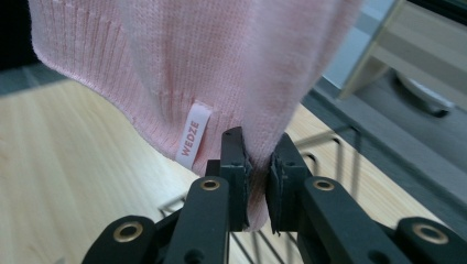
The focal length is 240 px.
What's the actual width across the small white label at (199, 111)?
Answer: 1.1 cm.
